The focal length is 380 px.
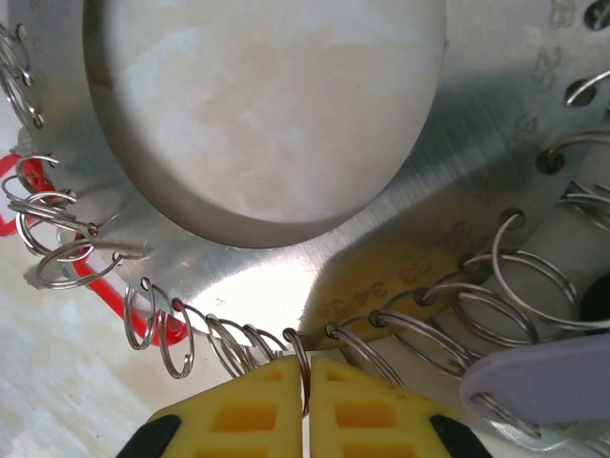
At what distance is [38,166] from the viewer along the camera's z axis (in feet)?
0.372

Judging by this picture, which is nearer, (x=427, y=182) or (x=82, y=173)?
(x=427, y=182)

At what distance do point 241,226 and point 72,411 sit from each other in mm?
133

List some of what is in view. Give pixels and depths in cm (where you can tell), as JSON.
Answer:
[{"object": "purple tag", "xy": [543, 377]}, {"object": "keyring", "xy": [381, 219]}, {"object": "bench", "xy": [267, 95], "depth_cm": 8.7}]

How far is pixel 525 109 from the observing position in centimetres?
6.5

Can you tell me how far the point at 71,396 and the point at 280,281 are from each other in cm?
12.9

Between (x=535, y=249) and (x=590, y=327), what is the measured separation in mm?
16

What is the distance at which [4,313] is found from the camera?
0.163 metres

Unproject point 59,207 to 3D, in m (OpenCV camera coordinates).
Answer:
(-0.074, -0.008, 0.112)

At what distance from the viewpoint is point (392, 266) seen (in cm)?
8.2

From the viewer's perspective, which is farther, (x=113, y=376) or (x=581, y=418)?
(x=113, y=376)

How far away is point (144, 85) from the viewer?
0.329 ft

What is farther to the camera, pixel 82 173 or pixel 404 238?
pixel 82 173

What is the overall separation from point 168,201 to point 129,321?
1.66 inches

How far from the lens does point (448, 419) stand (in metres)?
0.062

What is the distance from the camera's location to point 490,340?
79mm

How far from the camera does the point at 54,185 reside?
11.1 cm

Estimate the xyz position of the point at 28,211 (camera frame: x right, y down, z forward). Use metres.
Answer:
(-0.082, -0.006, 0.109)
